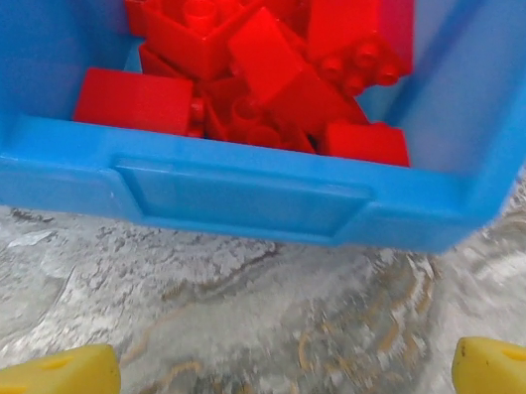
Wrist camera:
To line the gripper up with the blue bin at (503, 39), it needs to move 2.4 inches to the right.
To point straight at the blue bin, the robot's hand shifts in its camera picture up.
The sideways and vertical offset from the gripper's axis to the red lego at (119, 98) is 2.3 inches to the left and 2.0 inches up.
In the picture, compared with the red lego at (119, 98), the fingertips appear lower.
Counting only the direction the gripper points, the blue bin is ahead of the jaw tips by 1.8 inches.
